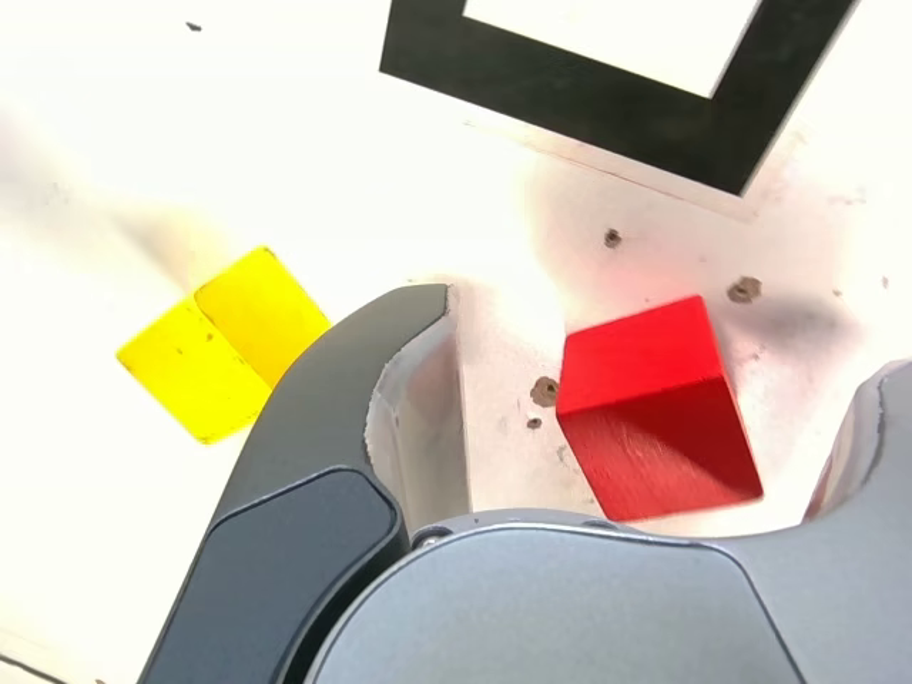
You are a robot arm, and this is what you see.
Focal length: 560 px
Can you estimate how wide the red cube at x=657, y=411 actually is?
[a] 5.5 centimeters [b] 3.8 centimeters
b
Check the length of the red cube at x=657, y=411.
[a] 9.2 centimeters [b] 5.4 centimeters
b
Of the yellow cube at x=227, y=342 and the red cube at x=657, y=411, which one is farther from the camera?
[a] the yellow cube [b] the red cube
a
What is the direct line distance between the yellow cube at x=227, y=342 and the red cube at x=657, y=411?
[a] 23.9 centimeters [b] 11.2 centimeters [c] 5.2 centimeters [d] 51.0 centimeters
b
